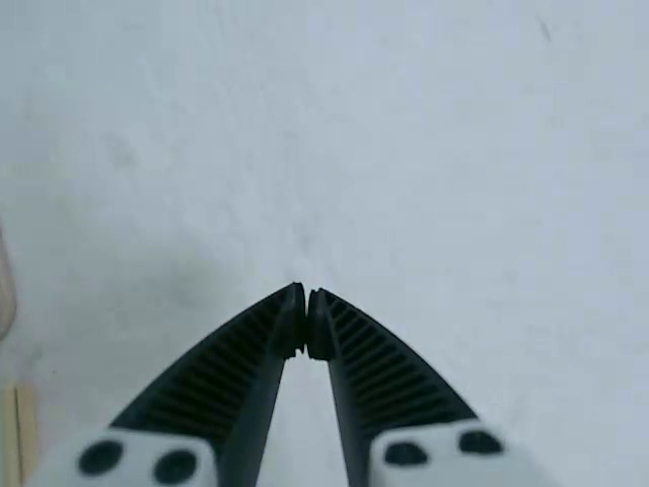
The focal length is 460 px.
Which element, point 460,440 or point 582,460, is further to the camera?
point 582,460

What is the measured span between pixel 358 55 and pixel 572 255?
0.14m

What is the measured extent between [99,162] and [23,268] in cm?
5.8

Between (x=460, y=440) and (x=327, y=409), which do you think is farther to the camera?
(x=327, y=409)

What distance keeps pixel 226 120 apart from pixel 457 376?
0.516 feet

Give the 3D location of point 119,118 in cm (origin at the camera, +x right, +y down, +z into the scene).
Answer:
(-10.2, -6.0, 21.9)

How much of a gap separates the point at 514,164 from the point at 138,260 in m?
0.18

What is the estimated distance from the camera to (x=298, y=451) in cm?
19.4

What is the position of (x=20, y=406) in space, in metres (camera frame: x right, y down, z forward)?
(-0.134, 0.070, 0.196)

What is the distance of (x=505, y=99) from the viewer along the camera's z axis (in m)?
0.22

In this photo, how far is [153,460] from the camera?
7.3 cm

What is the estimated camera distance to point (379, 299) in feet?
0.67

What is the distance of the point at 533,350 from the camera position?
19.9 centimetres

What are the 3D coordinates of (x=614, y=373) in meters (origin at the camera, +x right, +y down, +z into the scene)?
(0.120, 0.056, 0.197)

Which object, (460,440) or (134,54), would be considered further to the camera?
(134,54)

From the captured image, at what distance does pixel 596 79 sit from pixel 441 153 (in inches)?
3.27

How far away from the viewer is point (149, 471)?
0.07 m

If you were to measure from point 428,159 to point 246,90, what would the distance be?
0.304 feet

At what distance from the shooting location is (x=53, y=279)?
0.677 ft

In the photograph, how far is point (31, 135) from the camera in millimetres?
218

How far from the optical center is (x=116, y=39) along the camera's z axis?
0.23m
